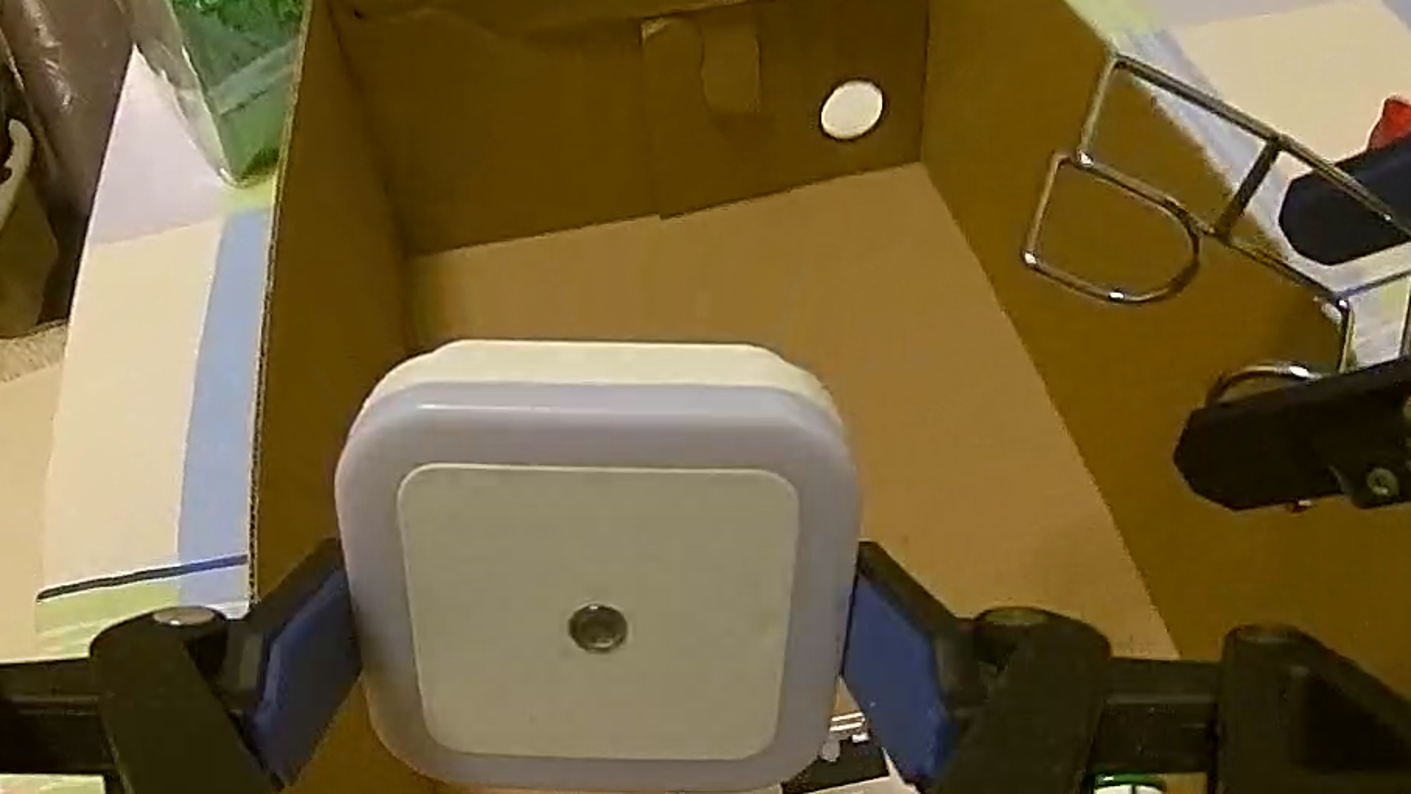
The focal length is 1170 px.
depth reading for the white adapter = 132 mm
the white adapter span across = 60 mm
